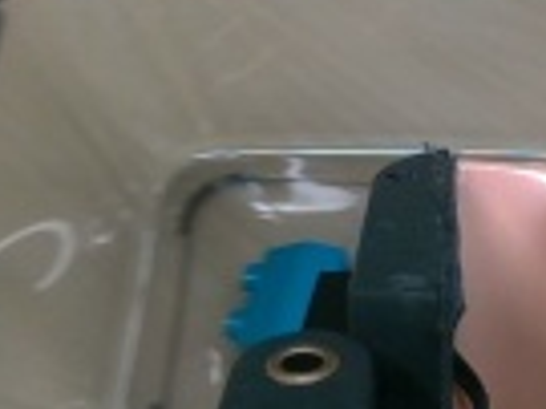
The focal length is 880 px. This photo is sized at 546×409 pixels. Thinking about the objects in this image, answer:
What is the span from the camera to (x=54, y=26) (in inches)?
9.87

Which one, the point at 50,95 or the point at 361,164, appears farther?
the point at 361,164

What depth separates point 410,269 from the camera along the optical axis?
0.08 meters

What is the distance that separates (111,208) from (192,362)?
0.193 feet

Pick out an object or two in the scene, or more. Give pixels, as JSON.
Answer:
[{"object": "small orange-pink block", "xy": [527, 289]}]

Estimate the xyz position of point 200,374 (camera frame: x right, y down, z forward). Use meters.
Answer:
(-0.022, 0.054, 0.295)

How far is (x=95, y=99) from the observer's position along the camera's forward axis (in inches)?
11.02

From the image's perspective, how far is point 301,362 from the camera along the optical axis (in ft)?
0.25

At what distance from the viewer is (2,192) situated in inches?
9.59

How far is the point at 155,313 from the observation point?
30.7 centimetres

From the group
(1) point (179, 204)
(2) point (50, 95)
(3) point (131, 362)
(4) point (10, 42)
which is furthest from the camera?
(1) point (179, 204)

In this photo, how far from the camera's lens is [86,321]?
308mm

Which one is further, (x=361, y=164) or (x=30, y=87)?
(x=361, y=164)

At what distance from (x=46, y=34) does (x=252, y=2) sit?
58mm

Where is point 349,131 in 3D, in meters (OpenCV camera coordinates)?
(0.029, -0.027, 0.326)

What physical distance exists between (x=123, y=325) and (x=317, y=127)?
95 millimetres

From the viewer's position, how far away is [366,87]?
0.985ft

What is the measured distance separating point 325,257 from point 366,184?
2.19 inches
